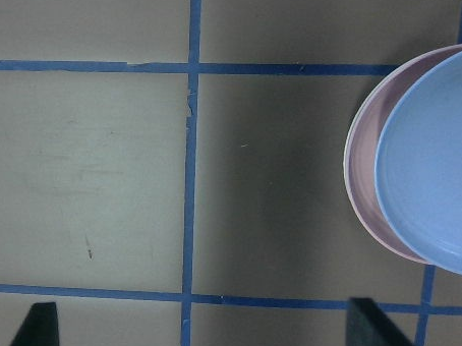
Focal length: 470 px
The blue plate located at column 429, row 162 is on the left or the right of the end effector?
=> right
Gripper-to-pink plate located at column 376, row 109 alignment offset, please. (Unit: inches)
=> right: 7.1 inches and up: 2.2 inches
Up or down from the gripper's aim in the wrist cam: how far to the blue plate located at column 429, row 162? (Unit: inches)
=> up: 0.2 inches
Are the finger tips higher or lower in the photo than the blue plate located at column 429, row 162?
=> lower
